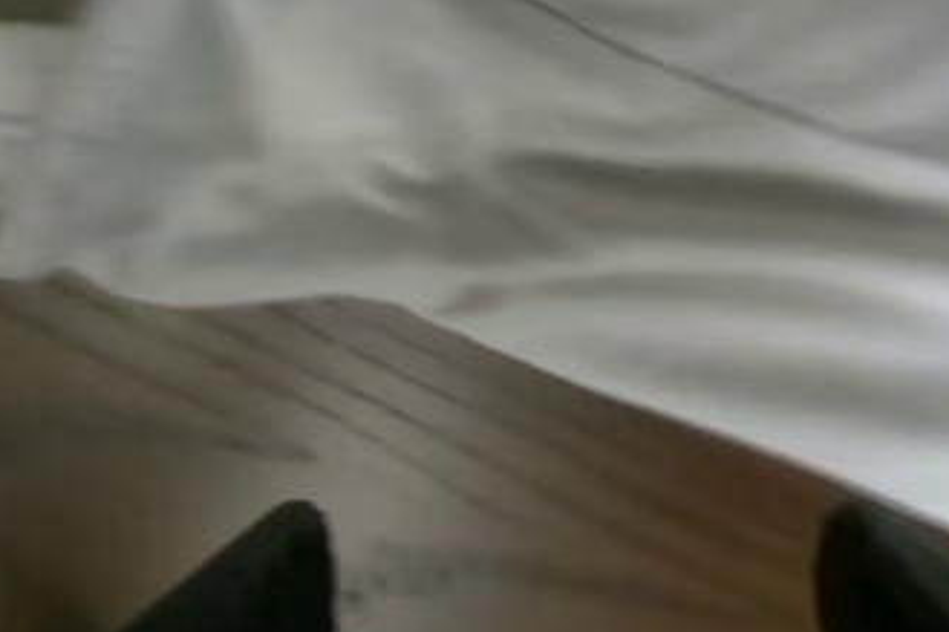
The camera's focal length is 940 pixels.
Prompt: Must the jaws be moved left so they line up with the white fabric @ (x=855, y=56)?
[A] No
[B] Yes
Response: A

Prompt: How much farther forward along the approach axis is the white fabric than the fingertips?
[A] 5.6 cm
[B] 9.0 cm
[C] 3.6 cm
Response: B

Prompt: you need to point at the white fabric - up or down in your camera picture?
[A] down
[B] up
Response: B

